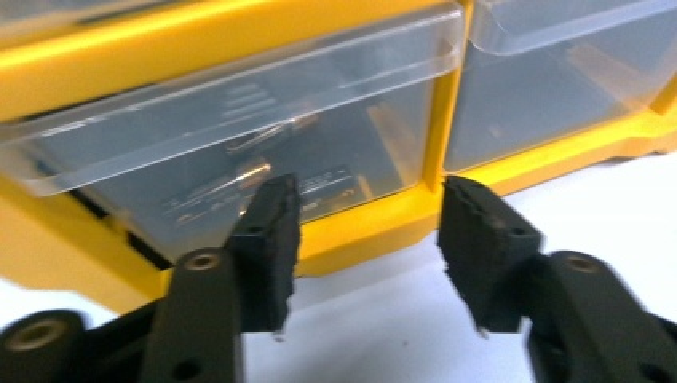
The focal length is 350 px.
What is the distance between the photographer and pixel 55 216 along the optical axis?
0.09 metres

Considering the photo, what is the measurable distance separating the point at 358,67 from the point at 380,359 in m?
0.11

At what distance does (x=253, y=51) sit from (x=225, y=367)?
0.207ft

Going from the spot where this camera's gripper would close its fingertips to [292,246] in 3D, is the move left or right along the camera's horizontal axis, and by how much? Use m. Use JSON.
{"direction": "left", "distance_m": 0.022}

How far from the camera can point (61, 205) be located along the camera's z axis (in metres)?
0.09

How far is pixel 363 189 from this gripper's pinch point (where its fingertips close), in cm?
2.8

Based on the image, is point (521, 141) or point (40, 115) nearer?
point (40, 115)

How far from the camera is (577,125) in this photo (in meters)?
0.16

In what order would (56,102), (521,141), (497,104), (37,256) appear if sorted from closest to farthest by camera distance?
(56,102)
(37,256)
(497,104)
(521,141)

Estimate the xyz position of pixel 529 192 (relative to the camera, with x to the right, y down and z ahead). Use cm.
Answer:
(9.6, 0.0, 17.3)

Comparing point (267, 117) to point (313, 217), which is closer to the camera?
point (267, 117)

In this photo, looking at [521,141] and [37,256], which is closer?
[37,256]

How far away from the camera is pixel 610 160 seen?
0.18m

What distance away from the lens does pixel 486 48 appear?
0.307ft

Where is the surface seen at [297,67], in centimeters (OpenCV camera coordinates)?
(-1.0, -3.0, 8.3)

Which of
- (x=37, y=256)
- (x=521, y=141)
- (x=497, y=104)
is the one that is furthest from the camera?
(x=521, y=141)

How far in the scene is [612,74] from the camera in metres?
0.14

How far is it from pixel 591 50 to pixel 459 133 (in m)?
0.05

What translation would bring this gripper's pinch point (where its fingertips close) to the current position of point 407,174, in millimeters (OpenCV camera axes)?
(19, -15, 29)

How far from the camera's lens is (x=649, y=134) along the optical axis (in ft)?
0.53

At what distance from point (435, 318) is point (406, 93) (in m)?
0.09

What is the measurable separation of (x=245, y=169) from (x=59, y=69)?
5.0cm

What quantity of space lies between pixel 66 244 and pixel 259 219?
5.9 cm

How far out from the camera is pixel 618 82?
0.464 feet

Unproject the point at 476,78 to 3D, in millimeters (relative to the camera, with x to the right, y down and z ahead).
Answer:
(44, -36, 111)

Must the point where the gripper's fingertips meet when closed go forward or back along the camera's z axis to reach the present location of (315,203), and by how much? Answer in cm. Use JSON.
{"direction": "forward", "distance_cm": 2.4}

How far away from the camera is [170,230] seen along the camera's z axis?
12.2 cm
